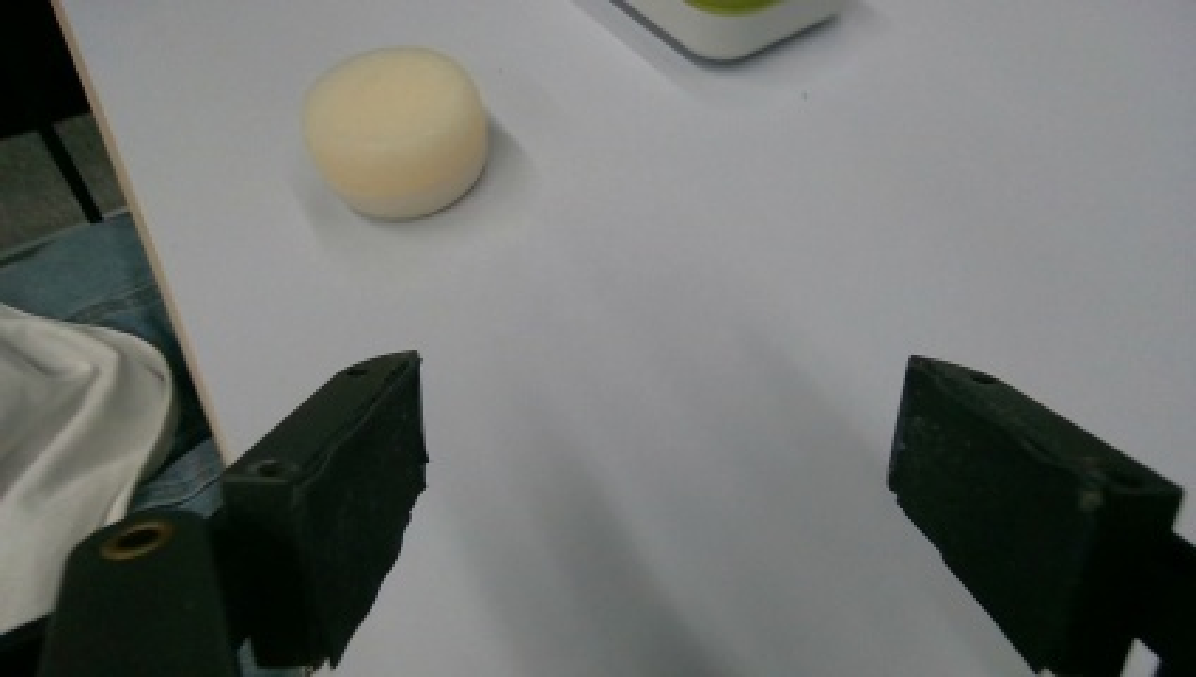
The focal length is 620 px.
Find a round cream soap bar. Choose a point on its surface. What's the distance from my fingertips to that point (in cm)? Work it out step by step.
Where the fingertips would meet: at (645, 374), depth: about 11.2 cm
Round cream soap bar: at (393, 105), depth: about 21.1 cm
Ahead = object depth - fingertip depth = 21.1 - 11.2 = 9.9 cm
Right of the fingertips: about -7.9 cm
Down from the fingertips: about -8.7 cm
Straight-line distance = sqrt(ahead^2 + right^2 + down^2) = sqrt(9.9^2 + (-7.9)^2 + (-8.7)^2) = 15.4 cm
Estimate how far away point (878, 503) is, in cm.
16.7
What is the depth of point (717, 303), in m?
0.206
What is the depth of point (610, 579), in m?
0.160
